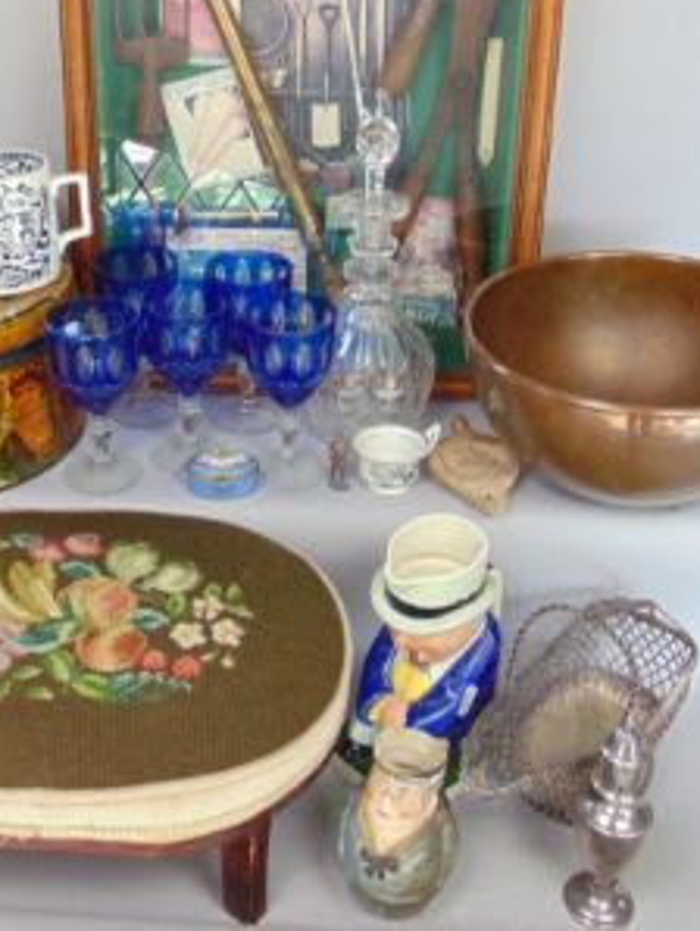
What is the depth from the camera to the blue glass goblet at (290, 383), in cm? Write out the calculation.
Edges: (290, 291), (290, 487)
Actual size across the line of sight ≈ 18.8 cm
Size in the image = 487 - 291 = 196 px
Focal length ≈ 1280 px
Depth = focal length * actual size / size in the image = 1280 * 18.8 / 196 = 122.8 cm
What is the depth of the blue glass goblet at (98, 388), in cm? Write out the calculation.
Edges: (88, 297), (109, 493)
Actual size across the line of sight ≈ 19.0 cm
Size in the image = sqrt((109 - 88)^2 + (493 - 297)^2) = 197 px
Depth = focal length * actual size / size in the image = 1280 * 19.0 / 197 = 123.5 cm
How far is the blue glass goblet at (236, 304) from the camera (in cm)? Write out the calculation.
Edges: (249, 249), (249, 433)
Actual size across the line of sight ≈ 19.2 cm
Size in the image = 433 - 249 = 184 px
Depth = focal length * actual size / size in the image = 1280 * 19.2 / 184 = 133.6 cm
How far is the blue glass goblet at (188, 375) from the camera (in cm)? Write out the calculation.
Edges: (167, 278), (185, 469)
Actual size across the line of sight ≈ 19.1 cm
Size in the image = sqrt((185 - 167)^2 + (469 - 278)^2) = 192 px
Depth = focal length * actual size / size in the image = 1280 * 19.1 / 192 = 127.3 cm
